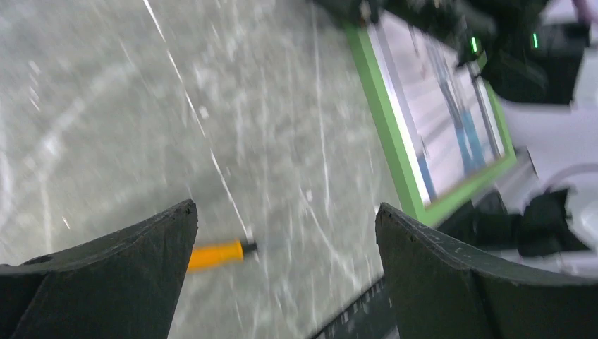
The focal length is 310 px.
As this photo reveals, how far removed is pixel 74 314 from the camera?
68 mm

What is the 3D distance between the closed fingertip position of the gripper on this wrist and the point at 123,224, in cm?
16.5

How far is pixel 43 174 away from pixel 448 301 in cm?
26.7

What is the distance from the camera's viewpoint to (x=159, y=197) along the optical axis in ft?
0.849

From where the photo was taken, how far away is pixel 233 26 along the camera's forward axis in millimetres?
316

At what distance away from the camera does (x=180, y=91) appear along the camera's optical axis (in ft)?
0.916

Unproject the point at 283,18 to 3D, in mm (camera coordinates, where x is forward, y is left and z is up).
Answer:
(353, 18, 178)

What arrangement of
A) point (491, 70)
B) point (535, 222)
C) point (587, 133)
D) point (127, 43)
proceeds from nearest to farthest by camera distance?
point (127, 43) < point (491, 70) < point (535, 222) < point (587, 133)

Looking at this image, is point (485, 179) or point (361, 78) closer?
point (361, 78)

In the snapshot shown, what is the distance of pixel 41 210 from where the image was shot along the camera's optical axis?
0.710ft

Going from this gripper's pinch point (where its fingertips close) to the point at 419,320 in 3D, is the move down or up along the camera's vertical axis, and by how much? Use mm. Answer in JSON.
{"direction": "down", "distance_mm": 30}

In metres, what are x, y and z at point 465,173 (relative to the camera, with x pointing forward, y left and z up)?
(0.506, -0.281, -0.003)

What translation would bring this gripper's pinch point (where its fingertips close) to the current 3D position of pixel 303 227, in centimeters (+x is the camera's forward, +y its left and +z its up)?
(18.2, -1.2, -4.4)

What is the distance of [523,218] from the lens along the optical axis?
431mm

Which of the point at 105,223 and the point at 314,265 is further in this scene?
the point at 314,265

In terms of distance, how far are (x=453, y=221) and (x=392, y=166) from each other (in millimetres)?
157

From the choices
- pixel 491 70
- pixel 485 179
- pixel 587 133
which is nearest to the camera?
pixel 491 70

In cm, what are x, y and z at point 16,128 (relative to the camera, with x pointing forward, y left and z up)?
(21.4, 20.1, 3.1)

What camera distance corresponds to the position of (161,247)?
11.0cm

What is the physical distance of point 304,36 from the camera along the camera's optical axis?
366mm

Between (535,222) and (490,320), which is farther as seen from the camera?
(535,222)

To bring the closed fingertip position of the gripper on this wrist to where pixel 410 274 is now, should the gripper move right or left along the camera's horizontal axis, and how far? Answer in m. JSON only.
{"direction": "right", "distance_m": 0.045}

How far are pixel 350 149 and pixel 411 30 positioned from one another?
0.241m

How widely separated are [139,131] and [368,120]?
0.901 feet

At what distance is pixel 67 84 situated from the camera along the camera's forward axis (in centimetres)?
23.3

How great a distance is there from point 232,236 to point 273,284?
6.6 centimetres

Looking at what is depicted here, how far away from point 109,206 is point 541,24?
0.404 m
